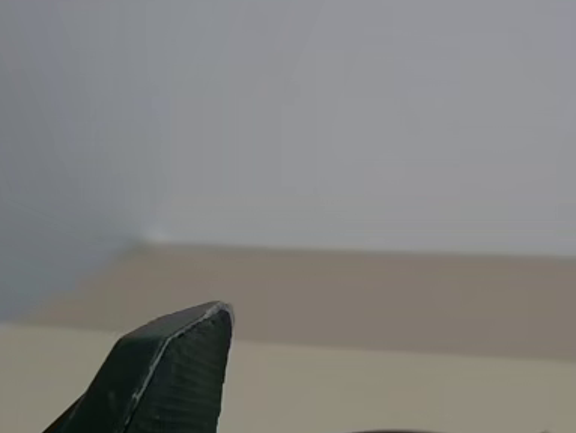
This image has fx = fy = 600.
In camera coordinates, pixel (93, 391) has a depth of 68 millimeters.
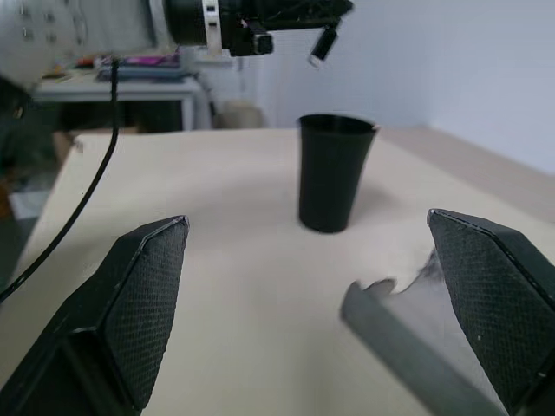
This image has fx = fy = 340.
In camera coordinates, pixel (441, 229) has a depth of 95 millimeters.
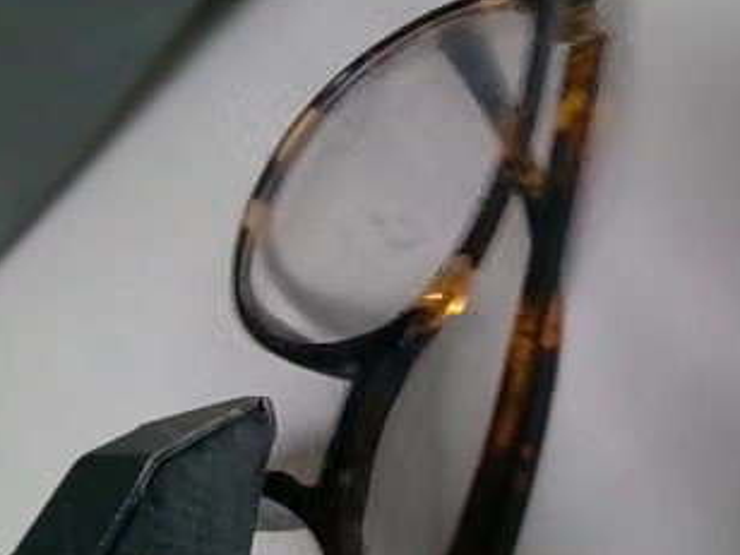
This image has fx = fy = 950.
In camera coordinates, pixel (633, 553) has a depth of 115 millimeters.
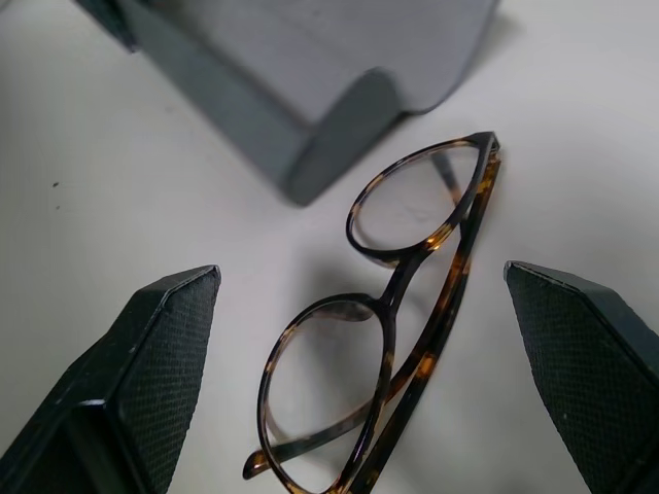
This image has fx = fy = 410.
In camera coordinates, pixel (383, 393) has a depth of 117 millimeters.
